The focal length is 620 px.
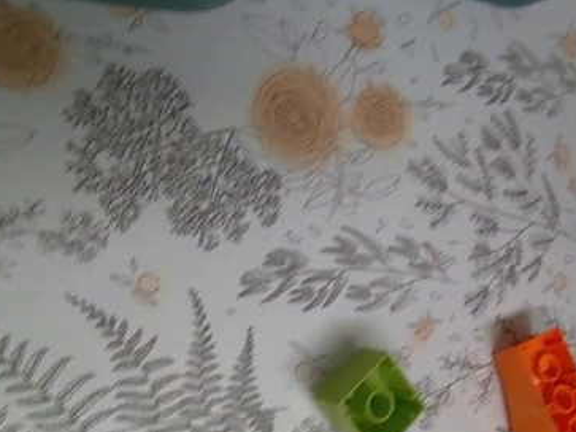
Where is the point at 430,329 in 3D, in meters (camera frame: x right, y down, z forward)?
(0.066, 0.053, 0.281)

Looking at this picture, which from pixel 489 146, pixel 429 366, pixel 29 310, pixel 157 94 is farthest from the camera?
pixel 489 146

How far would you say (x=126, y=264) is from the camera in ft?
0.728

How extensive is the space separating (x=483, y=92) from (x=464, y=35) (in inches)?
1.14

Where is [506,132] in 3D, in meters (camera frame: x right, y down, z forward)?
(0.111, -0.042, 0.313)

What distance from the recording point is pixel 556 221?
325mm

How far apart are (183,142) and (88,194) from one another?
4.0 cm

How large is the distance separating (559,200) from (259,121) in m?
0.177

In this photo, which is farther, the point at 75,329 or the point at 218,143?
the point at 218,143

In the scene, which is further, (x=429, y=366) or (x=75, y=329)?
(x=429, y=366)

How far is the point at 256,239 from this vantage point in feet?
0.805

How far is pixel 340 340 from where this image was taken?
0.259 metres

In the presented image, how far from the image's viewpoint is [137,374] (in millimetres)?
220

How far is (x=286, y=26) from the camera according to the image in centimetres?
25.9

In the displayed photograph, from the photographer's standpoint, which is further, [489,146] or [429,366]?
[489,146]

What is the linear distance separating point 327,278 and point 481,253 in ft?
0.290

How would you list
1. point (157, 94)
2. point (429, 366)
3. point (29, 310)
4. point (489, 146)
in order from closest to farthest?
point (29, 310)
point (157, 94)
point (429, 366)
point (489, 146)

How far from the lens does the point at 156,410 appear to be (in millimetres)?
222

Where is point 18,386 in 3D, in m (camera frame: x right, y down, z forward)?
(-0.089, 0.056, 0.202)

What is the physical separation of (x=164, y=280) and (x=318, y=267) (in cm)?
6.5

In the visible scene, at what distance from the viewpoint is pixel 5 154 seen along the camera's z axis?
208 millimetres

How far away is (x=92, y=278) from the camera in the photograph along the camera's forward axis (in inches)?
8.52

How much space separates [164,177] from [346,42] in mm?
102
